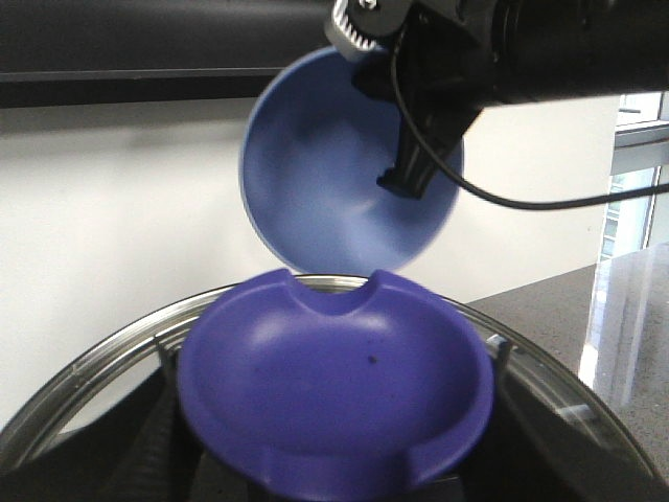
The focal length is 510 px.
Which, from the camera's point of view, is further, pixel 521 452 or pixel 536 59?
pixel 536 59

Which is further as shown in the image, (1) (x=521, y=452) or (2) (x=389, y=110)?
(2) (x=389, y=110)

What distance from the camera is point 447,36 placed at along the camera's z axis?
0.794 feet

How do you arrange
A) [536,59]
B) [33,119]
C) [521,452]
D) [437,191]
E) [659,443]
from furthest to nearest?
[659,443] → [33,119] → [437,191] → [536,59] → [521,452]

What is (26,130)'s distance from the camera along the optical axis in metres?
0.408

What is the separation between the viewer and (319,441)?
0.082 metres

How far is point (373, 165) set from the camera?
1.182 ft

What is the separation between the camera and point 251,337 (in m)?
0.097

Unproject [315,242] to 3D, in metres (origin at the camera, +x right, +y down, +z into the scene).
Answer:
(-0.014, 0.008, 0.351)

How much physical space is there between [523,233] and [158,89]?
0.540 meters

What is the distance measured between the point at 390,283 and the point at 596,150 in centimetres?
76.0

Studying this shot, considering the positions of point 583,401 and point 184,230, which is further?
point 184,230

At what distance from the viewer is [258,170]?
0.322 meters

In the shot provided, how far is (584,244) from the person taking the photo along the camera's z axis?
31.89 inches

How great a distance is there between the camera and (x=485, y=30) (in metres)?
0.231

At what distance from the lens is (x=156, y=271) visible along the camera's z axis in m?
0.493

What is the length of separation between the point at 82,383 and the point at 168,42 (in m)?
0.312

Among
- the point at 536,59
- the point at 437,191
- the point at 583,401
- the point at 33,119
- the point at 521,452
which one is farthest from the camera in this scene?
the point at 33,119

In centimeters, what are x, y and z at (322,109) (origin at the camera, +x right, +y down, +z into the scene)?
(-0.8, -7.9, 33.7)

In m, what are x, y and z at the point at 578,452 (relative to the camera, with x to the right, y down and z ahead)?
(0.032, 0.029, 0.068)

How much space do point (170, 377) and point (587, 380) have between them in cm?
57.2

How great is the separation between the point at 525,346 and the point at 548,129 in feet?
1.924

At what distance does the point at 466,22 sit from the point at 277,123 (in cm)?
13.6
